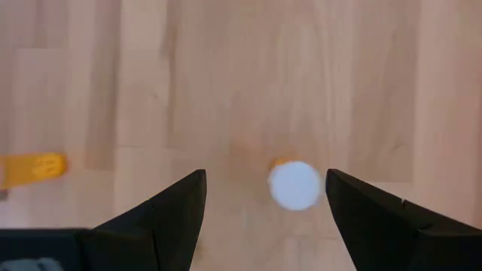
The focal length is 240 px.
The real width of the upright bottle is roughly 2.7cm.
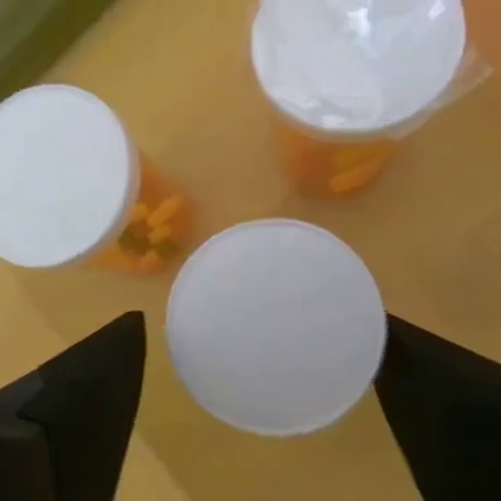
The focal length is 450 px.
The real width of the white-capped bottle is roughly 4.4cm.
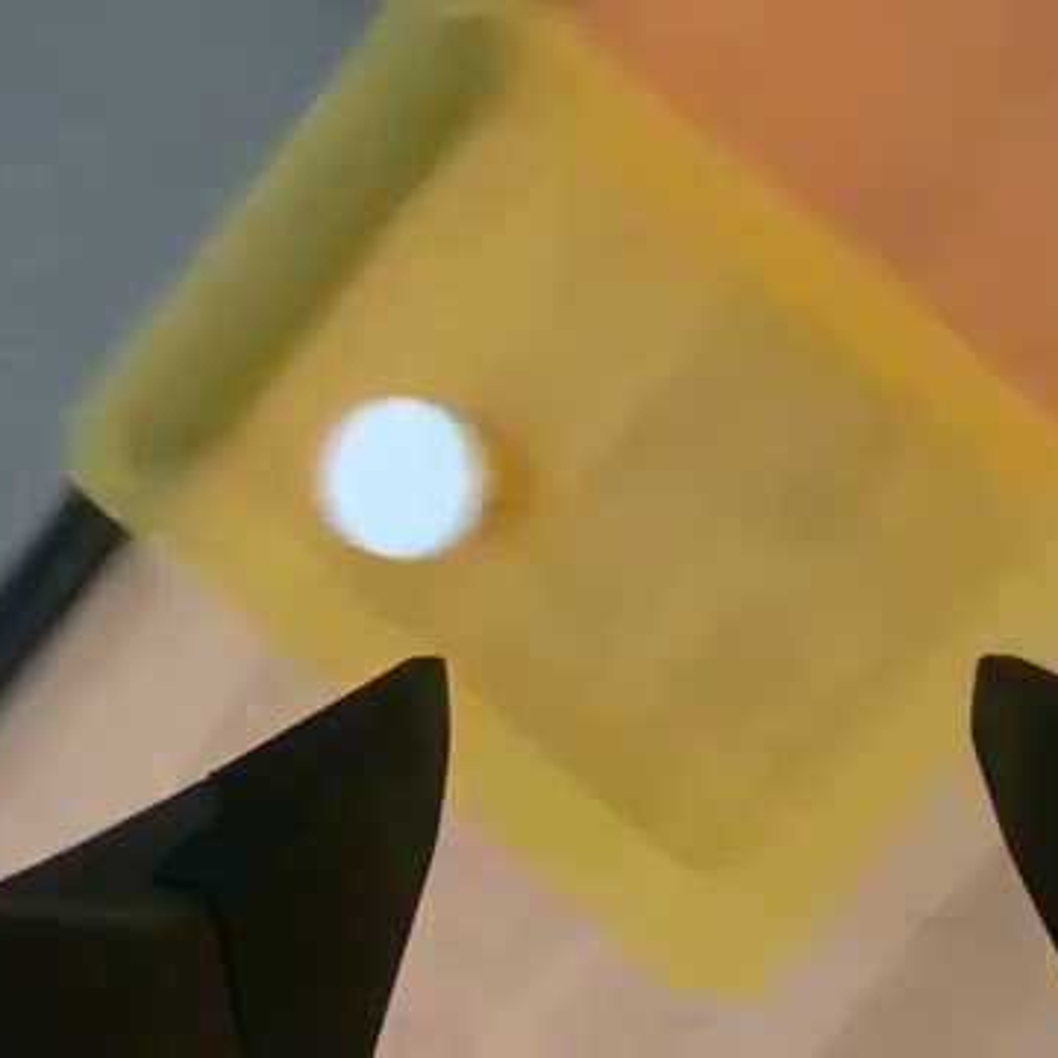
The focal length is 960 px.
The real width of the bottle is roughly 4.7cm.
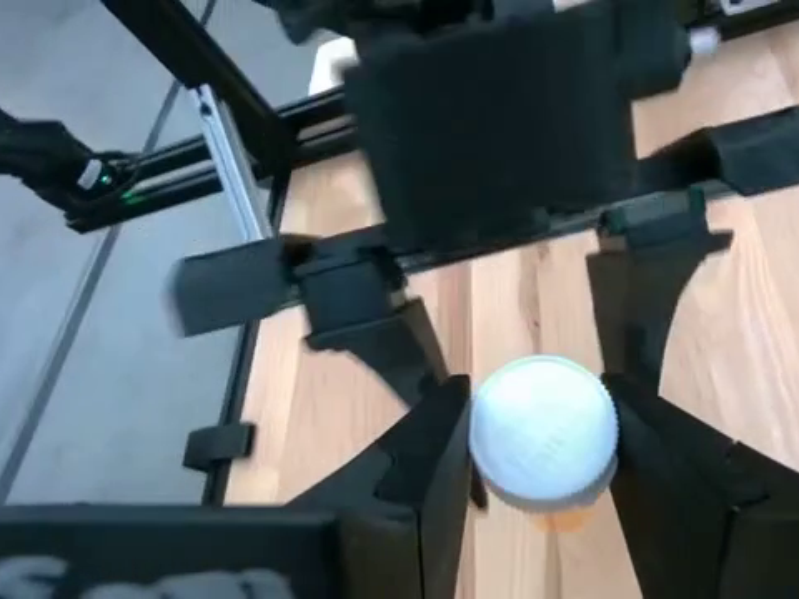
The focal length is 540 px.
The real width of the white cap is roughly 2.8cm.
